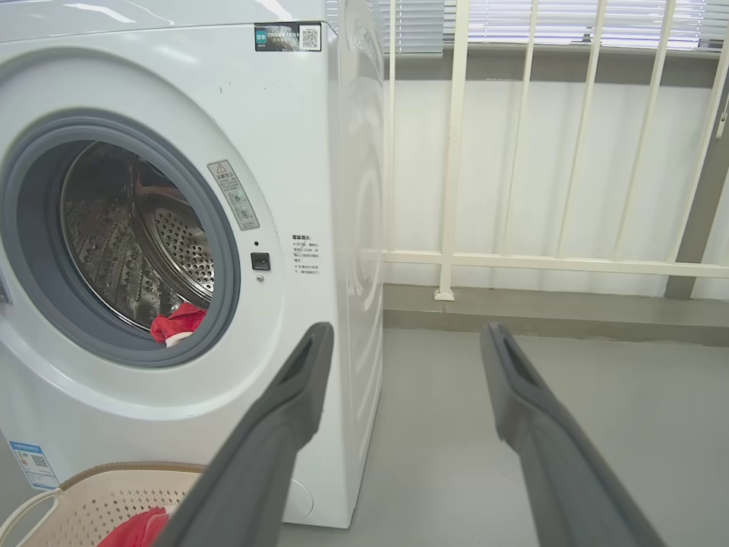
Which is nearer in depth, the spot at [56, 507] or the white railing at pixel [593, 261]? The spot at [56, 507].
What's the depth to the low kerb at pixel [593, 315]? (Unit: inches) 46.2 inches.
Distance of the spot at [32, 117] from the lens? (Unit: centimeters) 44.7 centimeters.
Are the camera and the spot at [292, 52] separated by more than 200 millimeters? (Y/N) Y.
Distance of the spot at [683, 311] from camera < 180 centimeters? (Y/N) Y.
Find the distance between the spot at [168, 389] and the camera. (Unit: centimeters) 55.8 centimeters.
